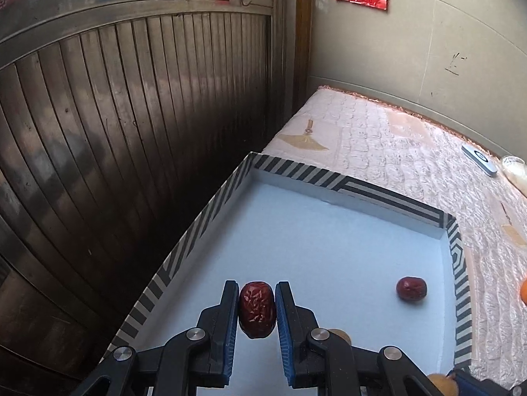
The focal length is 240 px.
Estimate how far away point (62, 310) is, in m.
0.18
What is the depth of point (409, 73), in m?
0.50
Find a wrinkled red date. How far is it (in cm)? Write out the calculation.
Position in the image: (257, 305)
Endpoints: (257, 281), (257, 338)
Span in the image = 338 - 281 = 57 px
Real span ≈ 2.8 cm
Distance = focal length · real span / span in the image = 240 · 2.8 / 57 = 11.8 cm
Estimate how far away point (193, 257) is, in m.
0.18
